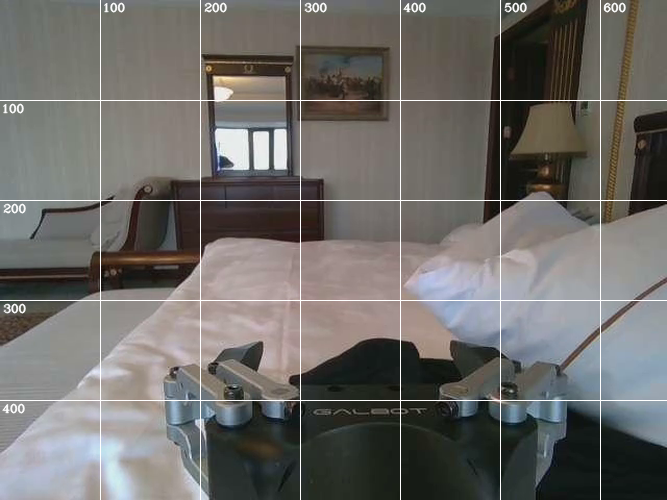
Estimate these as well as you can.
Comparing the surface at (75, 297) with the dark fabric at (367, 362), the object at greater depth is the surface at (75, 297).
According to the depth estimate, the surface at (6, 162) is 3.35 metres from the camera.
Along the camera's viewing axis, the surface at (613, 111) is 2.27 metres out.
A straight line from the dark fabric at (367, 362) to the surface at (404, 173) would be 3.46 metres long.
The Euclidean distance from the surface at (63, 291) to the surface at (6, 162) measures 1.21 metres.
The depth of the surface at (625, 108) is 2.20 metres.
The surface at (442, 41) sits 3.56 metres from the camera.
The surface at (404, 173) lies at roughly 3.74 metres from the camera.
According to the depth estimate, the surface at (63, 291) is 3.16 metres from the camera.
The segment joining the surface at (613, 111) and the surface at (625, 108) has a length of 0.07 metres.
